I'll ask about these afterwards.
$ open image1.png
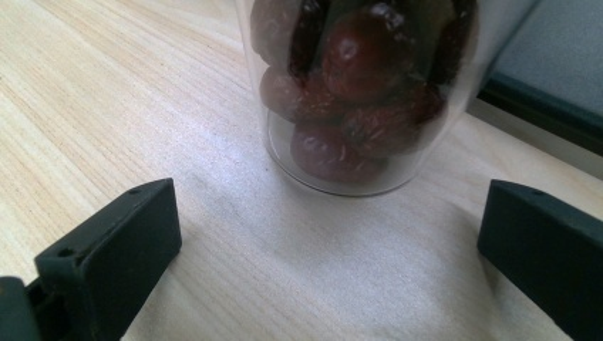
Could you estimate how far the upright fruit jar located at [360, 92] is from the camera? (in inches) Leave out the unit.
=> 2.4
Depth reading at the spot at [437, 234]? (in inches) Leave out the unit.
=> 3.8
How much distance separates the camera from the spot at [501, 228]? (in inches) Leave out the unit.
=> 3.0
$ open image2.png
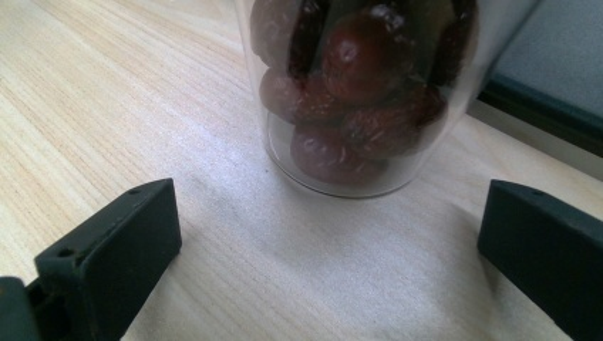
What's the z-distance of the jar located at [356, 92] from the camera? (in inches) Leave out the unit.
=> 2.3
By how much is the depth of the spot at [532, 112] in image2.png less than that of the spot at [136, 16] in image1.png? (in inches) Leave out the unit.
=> 1.4
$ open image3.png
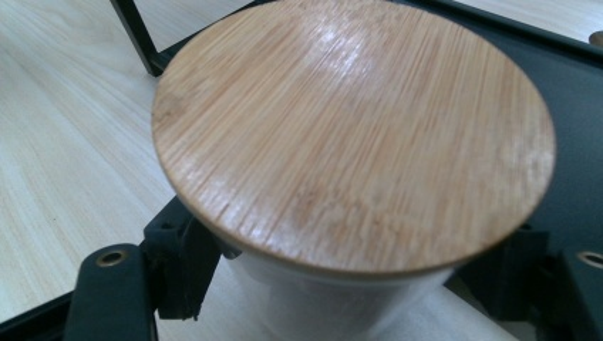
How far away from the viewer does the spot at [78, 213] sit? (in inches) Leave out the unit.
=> 6.2
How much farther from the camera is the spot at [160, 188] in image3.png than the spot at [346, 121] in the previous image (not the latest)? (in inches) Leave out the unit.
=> 4.1
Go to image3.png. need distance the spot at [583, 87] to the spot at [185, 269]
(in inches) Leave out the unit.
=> 10.1
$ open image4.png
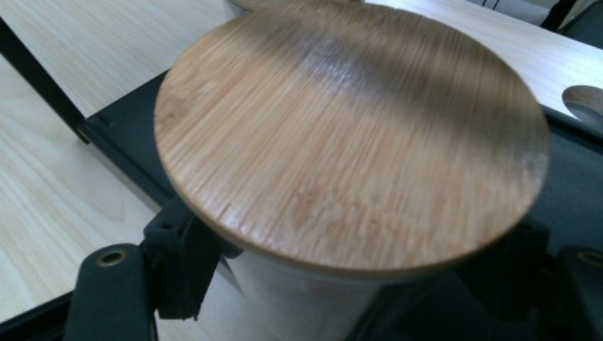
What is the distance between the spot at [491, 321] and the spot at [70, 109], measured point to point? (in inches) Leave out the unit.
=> 9.5
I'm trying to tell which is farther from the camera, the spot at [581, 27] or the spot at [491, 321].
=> spot at [581, 27]
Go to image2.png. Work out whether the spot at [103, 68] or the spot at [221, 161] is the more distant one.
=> spot at [103, 68]
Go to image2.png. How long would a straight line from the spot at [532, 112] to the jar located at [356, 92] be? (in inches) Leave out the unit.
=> 3.6
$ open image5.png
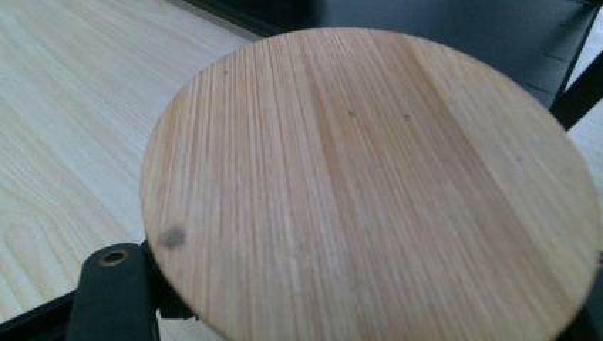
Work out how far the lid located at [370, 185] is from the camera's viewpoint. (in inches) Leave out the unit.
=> 2.6
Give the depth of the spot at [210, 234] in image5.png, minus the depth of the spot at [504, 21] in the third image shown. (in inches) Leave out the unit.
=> -6.7
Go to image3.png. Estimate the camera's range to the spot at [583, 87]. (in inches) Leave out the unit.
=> 7.8
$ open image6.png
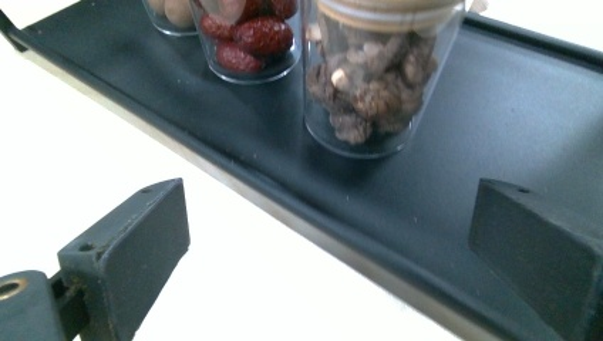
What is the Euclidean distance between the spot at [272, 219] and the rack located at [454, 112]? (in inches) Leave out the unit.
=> 4.8
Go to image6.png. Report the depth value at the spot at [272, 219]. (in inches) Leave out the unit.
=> 6.0
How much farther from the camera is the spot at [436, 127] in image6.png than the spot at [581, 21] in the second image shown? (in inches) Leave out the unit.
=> 1.7
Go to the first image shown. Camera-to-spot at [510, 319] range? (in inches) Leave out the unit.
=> 3.4
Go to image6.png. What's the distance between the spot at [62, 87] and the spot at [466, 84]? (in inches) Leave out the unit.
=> 10.6
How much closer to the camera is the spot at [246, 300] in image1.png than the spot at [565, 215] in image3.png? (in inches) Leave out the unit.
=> 2.2
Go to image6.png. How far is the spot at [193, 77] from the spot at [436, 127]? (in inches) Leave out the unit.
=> 6.1
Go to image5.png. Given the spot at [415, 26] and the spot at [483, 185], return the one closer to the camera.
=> spot at [483, 185]
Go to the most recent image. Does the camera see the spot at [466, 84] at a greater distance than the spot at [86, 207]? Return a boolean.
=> True
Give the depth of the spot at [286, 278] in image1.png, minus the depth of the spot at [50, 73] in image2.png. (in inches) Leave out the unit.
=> -1.5
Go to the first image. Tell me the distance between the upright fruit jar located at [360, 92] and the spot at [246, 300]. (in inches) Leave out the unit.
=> 2.6
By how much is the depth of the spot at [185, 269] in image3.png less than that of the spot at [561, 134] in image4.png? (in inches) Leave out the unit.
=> 5.1
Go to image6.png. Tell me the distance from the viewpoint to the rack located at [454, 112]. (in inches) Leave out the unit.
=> 7.1
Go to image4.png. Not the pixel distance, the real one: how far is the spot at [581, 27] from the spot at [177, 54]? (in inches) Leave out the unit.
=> 36.6
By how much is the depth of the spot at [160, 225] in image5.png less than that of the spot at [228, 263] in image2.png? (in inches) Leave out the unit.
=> 1.2
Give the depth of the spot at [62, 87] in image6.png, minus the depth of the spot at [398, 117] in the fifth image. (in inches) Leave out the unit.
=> 5.2
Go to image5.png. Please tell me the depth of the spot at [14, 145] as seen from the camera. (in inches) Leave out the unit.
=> 6.9
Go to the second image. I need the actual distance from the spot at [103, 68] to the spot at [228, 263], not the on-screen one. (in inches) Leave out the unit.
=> 4.0
